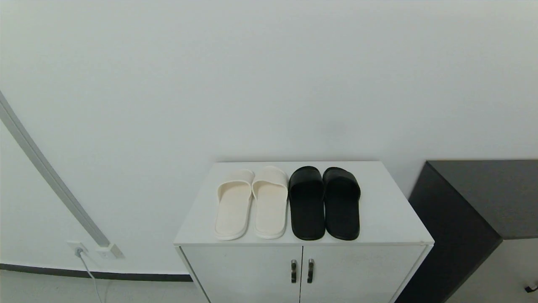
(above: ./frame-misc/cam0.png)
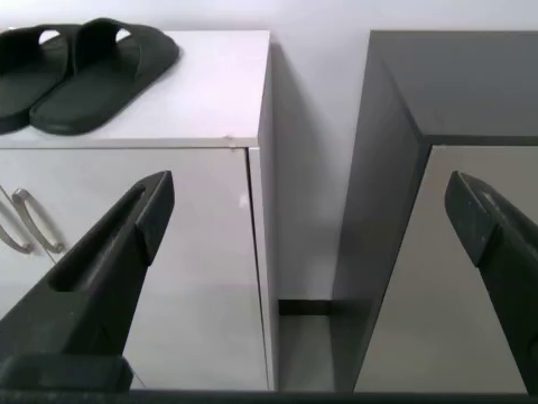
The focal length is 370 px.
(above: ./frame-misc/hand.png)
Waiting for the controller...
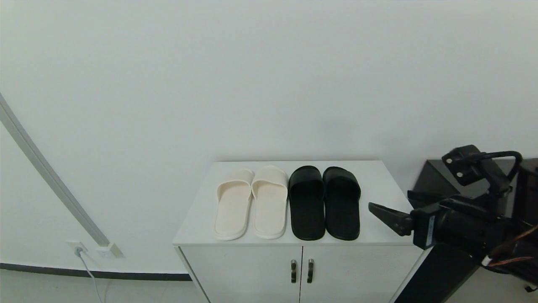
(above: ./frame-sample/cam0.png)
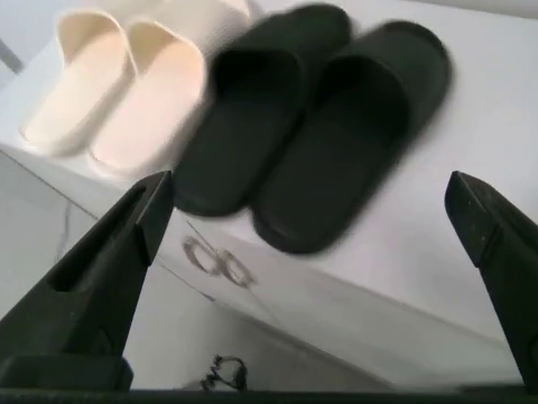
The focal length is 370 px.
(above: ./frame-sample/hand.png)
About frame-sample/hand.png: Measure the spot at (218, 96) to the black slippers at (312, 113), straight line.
~9.3 cm
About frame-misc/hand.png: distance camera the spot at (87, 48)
~43.0 cm
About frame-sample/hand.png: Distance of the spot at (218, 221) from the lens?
~31.9 cm
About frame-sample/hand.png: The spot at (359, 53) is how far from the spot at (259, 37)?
~9.1 cm
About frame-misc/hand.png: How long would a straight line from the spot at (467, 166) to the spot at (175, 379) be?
~61.4 cm
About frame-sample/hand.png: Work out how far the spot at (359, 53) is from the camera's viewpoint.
~28.9 cm
